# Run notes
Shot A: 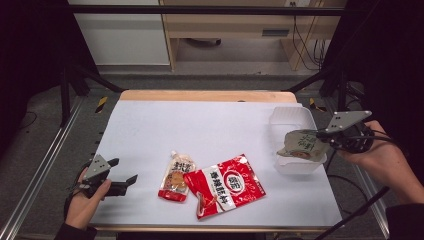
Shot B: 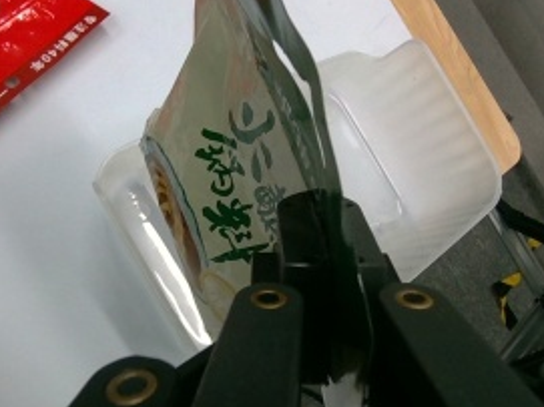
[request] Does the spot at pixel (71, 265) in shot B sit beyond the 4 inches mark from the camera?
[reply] Yes.
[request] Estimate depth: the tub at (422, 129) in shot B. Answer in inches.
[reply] About 12.8 inches.
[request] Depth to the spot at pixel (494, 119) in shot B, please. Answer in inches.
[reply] About 18.7 inches.
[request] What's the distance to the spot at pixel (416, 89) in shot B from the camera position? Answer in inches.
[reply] About 12.3 inches.
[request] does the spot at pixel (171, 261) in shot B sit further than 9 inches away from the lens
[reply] Yes.
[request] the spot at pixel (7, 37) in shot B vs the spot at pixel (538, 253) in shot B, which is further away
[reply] The spot at pixel (538, 253) in shot B.
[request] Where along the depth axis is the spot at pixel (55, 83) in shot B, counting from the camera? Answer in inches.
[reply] About 11.1 inches.
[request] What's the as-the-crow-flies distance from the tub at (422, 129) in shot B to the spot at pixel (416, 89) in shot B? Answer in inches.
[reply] About 1.2 inches.
